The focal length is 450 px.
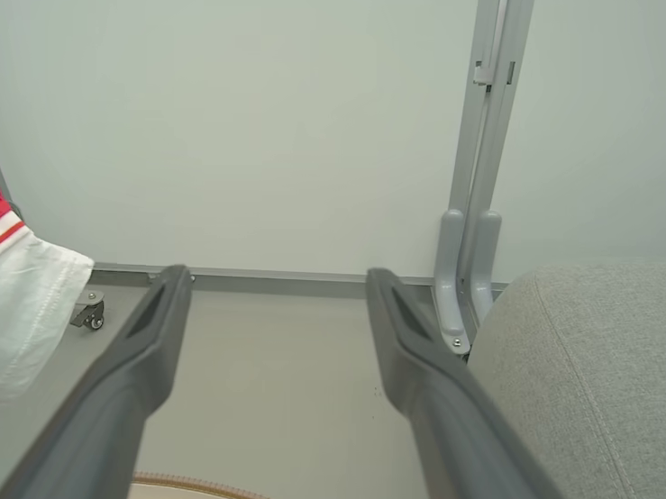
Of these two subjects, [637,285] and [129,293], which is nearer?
[637,285]

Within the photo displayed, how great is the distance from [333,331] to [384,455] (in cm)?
28.3

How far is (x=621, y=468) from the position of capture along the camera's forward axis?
332 mm

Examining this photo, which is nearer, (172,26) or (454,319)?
(172,26)

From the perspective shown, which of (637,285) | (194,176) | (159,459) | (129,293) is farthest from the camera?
(129,293)

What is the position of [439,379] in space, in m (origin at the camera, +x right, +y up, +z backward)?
(0.018, -0.023, -0.082)

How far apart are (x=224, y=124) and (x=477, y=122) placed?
17.55 inches

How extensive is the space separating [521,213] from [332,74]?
1.411 ft

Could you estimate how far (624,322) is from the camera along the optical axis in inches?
17.06

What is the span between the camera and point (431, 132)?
2.653 ft

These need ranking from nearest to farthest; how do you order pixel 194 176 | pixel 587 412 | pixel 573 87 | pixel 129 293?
pixel 587 412 < pixel 573 87 < pixel 194 176 < pixel 129 293

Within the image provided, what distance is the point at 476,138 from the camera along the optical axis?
81.3cm

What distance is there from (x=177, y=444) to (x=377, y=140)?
2.049ft

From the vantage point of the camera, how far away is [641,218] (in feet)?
2.841

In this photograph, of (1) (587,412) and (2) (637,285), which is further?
(2) (637,285)

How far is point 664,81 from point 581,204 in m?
0.223

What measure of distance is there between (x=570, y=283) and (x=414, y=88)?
0.423 m

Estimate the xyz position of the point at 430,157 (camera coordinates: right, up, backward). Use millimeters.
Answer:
(172, 167, -831)

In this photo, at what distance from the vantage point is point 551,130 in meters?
0.795

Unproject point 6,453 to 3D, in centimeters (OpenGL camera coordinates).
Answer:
(-53.3, -33.9, -64.8)

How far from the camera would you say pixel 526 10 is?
2.314 ft

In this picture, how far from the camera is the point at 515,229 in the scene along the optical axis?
0.892 metres

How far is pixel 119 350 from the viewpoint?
0.079 metres
